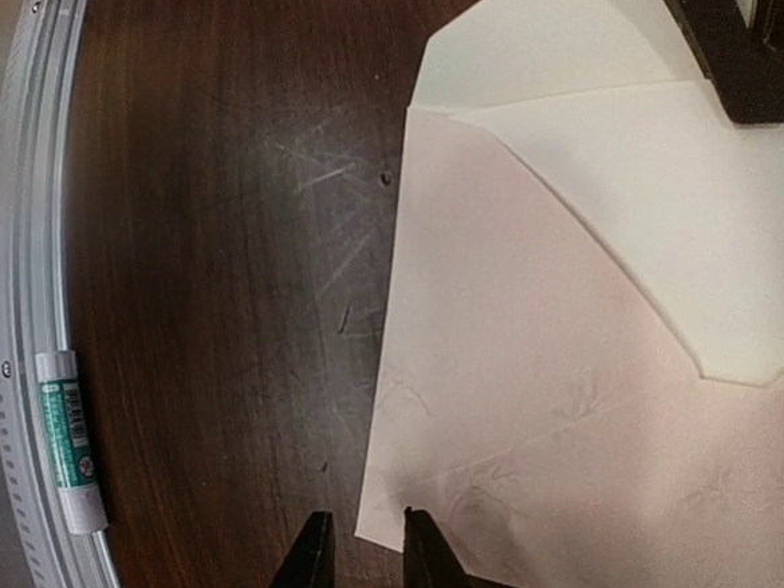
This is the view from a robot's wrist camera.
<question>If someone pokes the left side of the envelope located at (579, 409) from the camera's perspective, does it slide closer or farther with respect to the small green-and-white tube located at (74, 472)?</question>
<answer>farther</answer>
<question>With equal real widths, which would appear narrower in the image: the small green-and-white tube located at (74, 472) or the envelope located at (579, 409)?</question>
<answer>the small green-and-white tube</answer>
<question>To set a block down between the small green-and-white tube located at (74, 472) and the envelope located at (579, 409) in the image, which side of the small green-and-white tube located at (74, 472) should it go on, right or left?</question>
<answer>right</answer>
